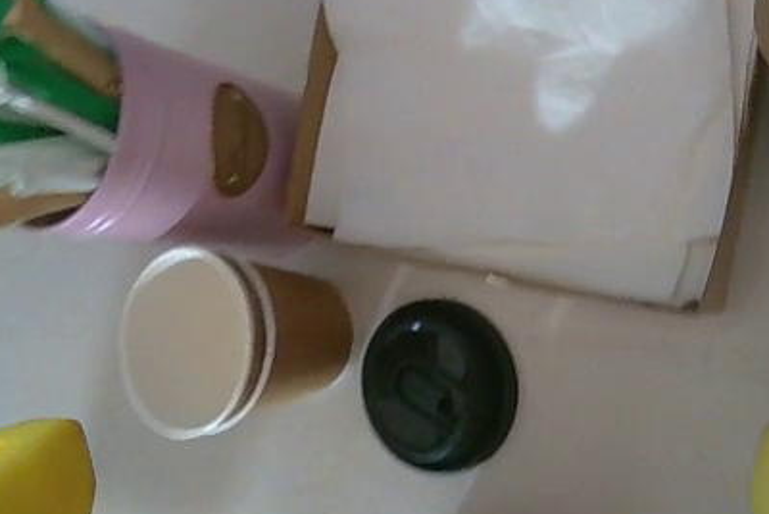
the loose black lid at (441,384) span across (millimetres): 84
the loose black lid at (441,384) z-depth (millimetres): 374
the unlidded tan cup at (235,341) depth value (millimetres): 341
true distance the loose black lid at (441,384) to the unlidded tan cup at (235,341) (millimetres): 103
